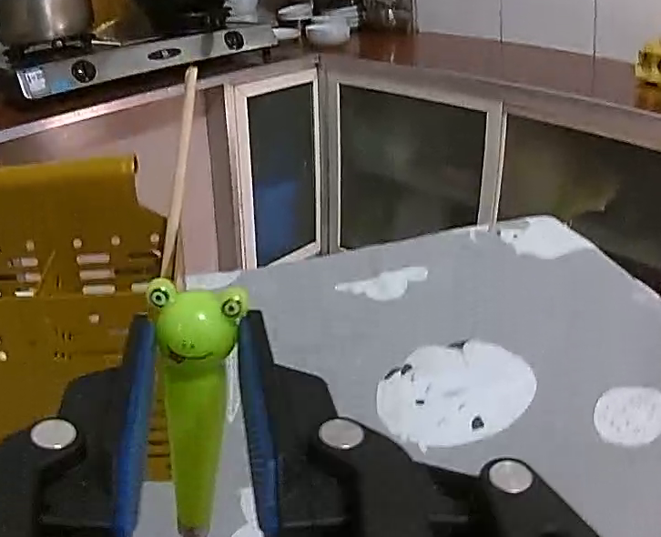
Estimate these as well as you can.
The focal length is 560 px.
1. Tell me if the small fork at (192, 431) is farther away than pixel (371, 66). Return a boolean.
False
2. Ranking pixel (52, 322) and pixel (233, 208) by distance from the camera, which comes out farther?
It's pixel (233, 208).
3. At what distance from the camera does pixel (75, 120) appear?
Its depth is about 994 mm.
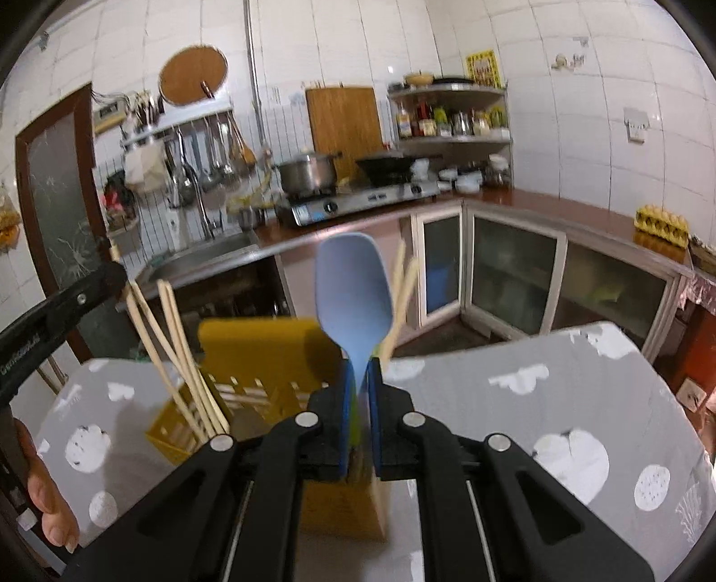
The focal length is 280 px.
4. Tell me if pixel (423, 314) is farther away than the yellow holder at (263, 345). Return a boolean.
True
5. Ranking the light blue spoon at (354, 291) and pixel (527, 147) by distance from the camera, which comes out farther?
It's pixel (527, 147).
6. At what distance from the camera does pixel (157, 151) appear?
Its depth is about 890 mm.
